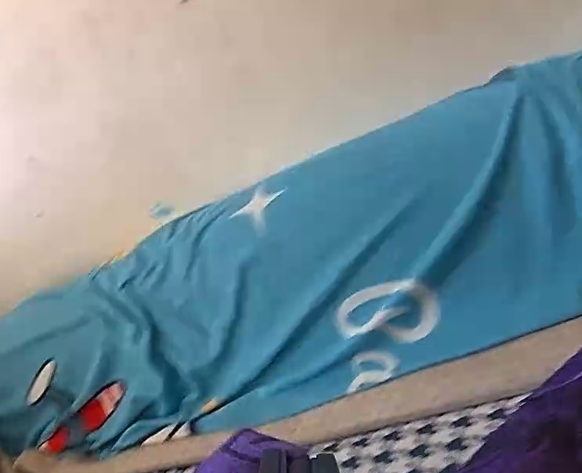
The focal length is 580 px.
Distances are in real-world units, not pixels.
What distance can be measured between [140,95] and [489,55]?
0.32 metres

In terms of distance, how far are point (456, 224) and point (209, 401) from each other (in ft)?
0.84

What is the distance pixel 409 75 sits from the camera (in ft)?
1.48

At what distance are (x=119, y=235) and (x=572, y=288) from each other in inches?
17.94

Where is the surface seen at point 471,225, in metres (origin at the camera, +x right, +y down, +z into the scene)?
(0.118, -0.010, 0.371)

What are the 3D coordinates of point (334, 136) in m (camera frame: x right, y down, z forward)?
(0.036, -0.086, 0.493)

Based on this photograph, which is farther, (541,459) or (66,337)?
(66,337)

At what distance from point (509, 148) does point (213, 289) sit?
0.832 ft

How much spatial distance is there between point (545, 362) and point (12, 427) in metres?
0.60

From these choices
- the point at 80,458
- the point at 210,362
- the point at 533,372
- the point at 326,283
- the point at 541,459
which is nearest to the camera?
the point at 541,459

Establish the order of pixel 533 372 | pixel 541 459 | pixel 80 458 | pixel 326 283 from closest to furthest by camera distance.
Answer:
pixel 541 459 → pixel 533 372 → pixel 326 283 → pixel 80 458

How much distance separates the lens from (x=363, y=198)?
408mm

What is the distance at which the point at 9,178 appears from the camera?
25.26 inches

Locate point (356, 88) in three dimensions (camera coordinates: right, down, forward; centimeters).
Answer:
(5.3, -12.4, 47.2)

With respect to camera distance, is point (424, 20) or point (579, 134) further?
point (424, 20)

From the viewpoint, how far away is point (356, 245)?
411mm

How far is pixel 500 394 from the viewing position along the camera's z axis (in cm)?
33.9

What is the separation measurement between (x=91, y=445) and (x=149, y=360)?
0.478 feet

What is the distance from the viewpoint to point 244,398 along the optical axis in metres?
0.46

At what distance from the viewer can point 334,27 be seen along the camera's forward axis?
18.08 inches

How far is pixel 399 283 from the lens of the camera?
1.312 ft

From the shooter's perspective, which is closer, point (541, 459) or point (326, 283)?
point (541, 459)

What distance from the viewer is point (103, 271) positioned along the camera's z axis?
21.38 inches
